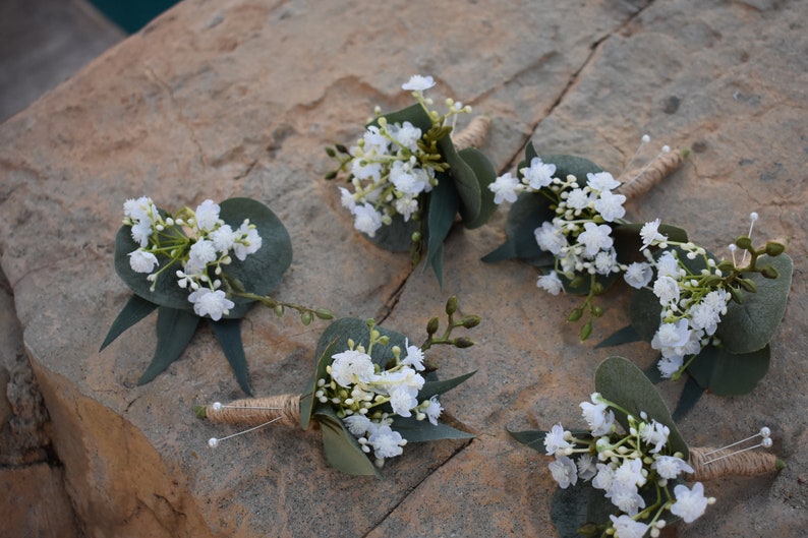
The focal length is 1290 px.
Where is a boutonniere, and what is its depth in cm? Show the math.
Location: (362, 395)
Edge pixels: (210, 439), (472, 372)
Size in the image = sqrt((472 - 210)^2 + (439 - 372)^2) = 270 px
Actual size: about 10.9 cm
Distance from the camera = focal length * actual size / size in the image = 1290 * 10.9 / 270 = 52.1 cm
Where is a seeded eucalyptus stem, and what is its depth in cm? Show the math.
Location: (450, 327)
Edge pixels: (421, 346), (473, 314)
Size in the image = sqrt((473 - 421)^2 + (346 - 314)^2) = 61 px
Actual size: about 2.5 cm
Distance from the camera = focal length * actual size / size in the image = 1290 * 2.5 / 61 = 52.9 cm
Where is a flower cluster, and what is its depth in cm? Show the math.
Location: (626, 468)
Edge pixels: (555, 425), (697, 517)
Size in the image = sqrt((697 - 555)^2 + (517 - 425)^2) = 169 px
Actual size: about 6.5 cm
Distance from the camera = focal length * actual size / size in the image = 1290 * 6.5 / 169 = 49.6 cm
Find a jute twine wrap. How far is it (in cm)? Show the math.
Location: (258, 415)
Edge pixels: (206, 414), (299, 409)
Size in the image = sqrt((299 - 206)^2 + (414 - 409)^2) = 93 px
Actual size: about 3.9 cm
Distance from the camera = focal length * actual size / size in the image = 1290 * 3.9 / 93 = 54.1 cm
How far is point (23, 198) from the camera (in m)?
0.629
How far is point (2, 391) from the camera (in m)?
0.582
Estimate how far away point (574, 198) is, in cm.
55.3
